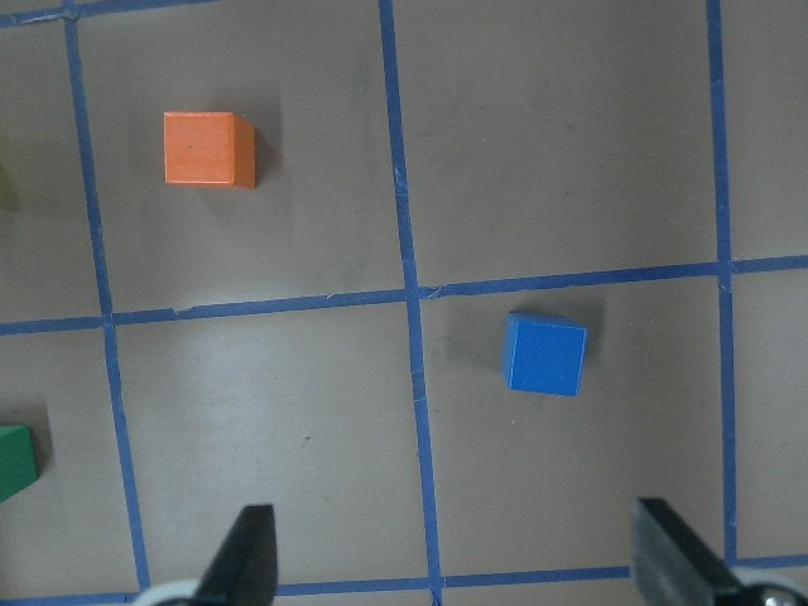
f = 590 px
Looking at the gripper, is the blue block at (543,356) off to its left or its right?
I'm going with right.
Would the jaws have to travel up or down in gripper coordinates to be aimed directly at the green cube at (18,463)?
Move down.
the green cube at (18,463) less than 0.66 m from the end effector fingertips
yes
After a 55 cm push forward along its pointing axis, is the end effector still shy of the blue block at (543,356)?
no
